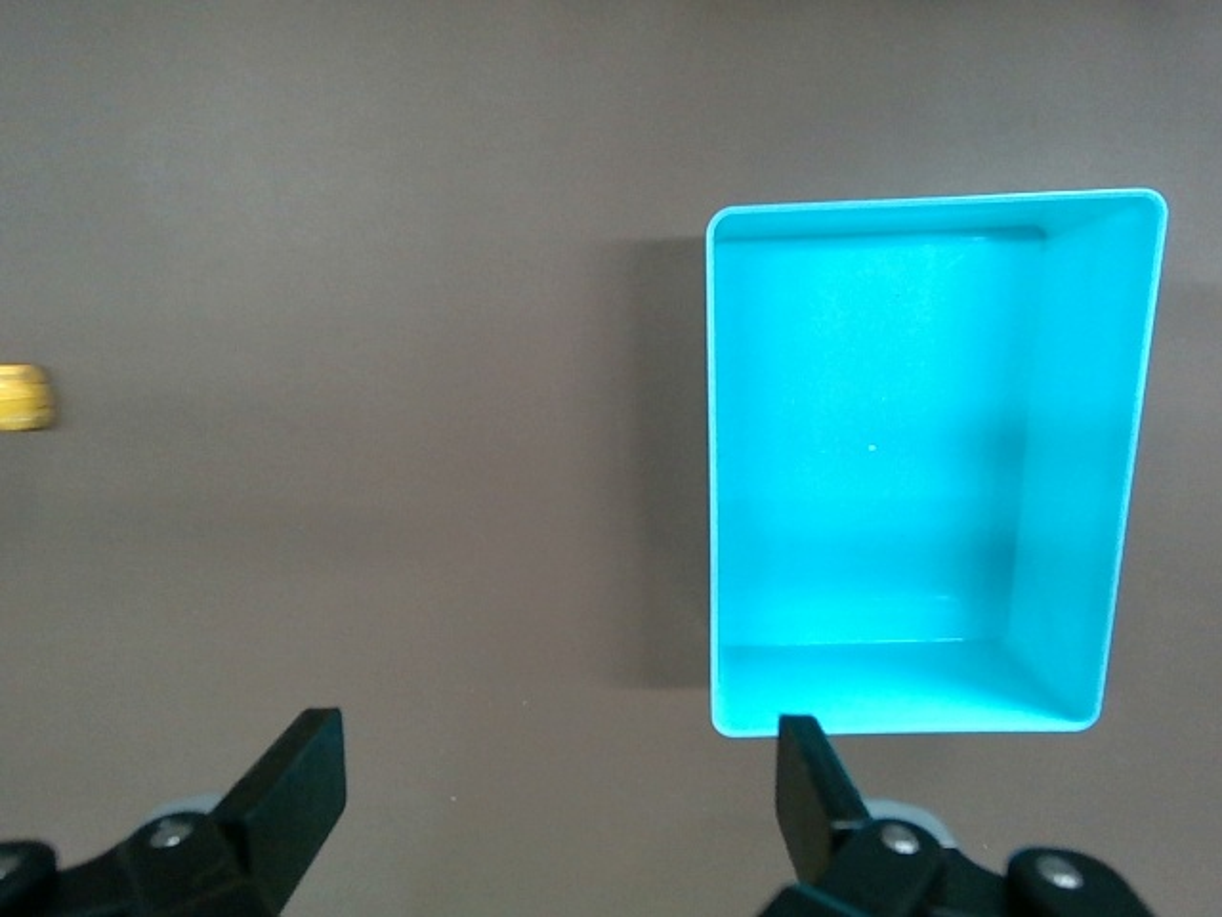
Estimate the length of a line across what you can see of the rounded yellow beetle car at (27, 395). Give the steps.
True size ≈ 4.6 cm
Edges: (27, 365), (27, 428)
Size in the image = 428 - 365 = 63 px
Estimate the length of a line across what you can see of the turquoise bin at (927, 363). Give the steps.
True size ≈ 25.0 cm
Edges: (711, 465), (1133, 461)
Size in the image = √((1133 - 711)² + (465 - 461)²) = 422 px
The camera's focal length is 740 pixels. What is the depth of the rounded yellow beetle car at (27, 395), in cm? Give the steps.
Distance = focal length × true size / size in the image = 740 × 4.6 / 63 = 54.0 cm
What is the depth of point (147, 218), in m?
0.503
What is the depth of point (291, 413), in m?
0.531
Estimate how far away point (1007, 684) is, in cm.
49.5
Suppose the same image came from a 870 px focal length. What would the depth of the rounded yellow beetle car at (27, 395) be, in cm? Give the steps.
Distance = focal length × true size / size in the image = 870 × 4.6 / 63 = 63.5 cm
